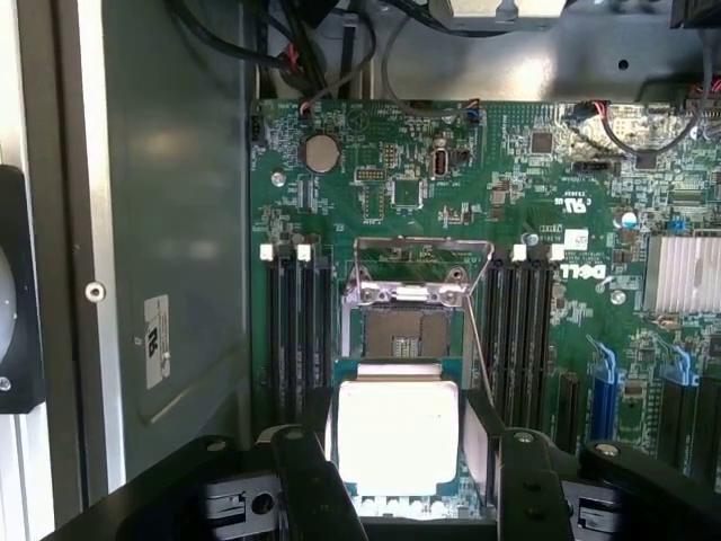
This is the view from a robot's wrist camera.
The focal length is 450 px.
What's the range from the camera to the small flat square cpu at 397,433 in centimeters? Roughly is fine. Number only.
14
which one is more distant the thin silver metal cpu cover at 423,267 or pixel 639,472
thin silver metal cpu cover at 423,267
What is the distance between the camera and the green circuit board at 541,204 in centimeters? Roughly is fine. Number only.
25
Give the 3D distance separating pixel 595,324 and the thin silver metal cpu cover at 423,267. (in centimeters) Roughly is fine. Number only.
10
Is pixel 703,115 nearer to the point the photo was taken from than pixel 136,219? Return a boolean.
False
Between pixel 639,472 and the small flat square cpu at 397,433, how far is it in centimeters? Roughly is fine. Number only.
7
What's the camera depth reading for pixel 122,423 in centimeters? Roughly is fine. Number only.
11
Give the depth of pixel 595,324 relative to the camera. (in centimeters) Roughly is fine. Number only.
25
